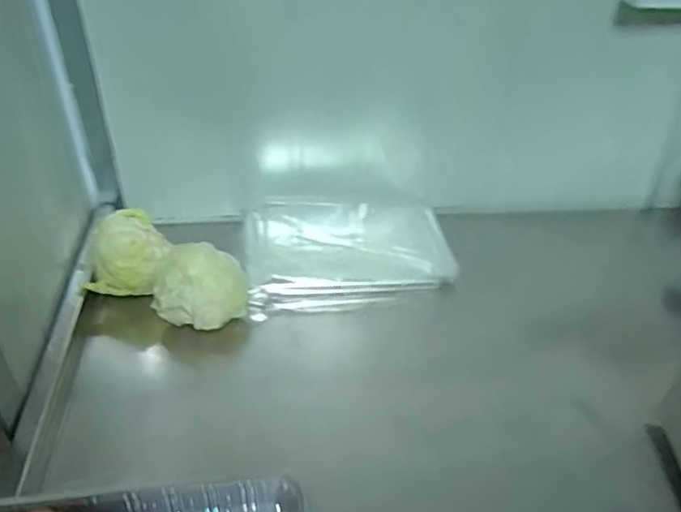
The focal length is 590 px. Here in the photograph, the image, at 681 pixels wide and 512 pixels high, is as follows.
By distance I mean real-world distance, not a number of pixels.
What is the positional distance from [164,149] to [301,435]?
2.195 feet

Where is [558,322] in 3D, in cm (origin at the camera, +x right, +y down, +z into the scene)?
(42.7, 13.0, 115.7)

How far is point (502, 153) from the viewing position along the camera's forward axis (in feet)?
3.40

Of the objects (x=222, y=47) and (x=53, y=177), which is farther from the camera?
(x=222, y=47)

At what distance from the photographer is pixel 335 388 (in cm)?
124.6

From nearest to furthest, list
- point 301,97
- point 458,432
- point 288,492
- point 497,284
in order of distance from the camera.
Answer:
point 288,492 → point 301,97 → point 497,284 → point 458,432

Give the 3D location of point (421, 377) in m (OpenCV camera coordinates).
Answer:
(0.170, 0.253, 1.229)

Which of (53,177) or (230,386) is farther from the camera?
(230,386)

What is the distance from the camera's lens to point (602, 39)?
0.88m

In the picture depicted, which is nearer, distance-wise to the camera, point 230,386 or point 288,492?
point 288,492

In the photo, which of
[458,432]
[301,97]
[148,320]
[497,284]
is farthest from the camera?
[458,432]

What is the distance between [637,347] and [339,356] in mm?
583

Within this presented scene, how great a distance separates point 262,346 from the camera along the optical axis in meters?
1.19

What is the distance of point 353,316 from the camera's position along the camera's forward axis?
3.893 feet

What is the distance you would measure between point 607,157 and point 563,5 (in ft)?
1.00

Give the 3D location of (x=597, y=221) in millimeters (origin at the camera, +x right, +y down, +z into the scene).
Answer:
(449, -59, 1031)

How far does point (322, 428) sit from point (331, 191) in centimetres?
59.4

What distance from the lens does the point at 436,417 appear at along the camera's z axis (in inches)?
48.87

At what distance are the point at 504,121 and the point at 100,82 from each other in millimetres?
704

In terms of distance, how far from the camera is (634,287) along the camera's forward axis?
109.4 centimetres

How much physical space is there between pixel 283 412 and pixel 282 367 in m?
0.11

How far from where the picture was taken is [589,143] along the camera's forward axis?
101.6 cm

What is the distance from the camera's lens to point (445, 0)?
757mm
